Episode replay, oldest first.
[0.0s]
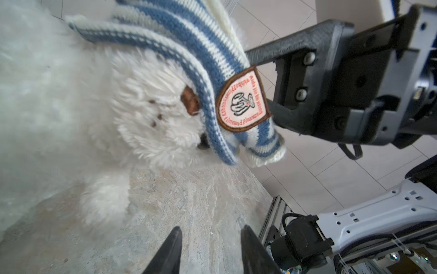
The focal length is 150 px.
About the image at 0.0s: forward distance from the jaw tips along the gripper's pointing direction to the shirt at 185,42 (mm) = 26
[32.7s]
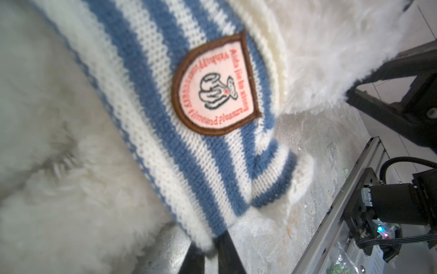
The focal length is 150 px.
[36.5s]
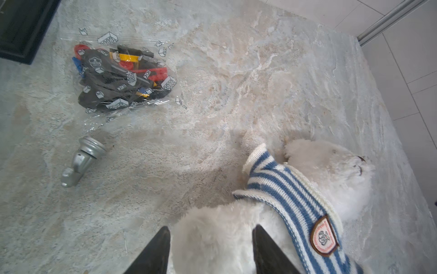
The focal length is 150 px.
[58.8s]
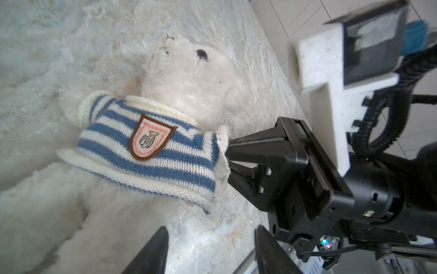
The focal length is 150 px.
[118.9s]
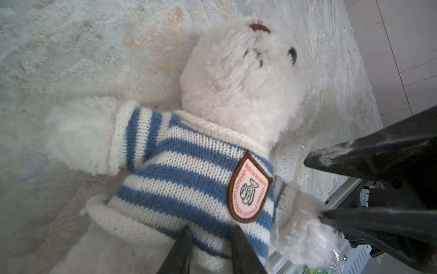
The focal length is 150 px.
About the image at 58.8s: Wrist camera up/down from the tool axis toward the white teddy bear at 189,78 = up
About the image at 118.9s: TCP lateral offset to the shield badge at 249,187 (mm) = 25 right
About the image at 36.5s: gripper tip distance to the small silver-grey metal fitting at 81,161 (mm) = 155
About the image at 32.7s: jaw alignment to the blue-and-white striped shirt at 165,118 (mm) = 17 left and 69 up
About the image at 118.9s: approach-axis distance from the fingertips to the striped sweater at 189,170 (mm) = 14
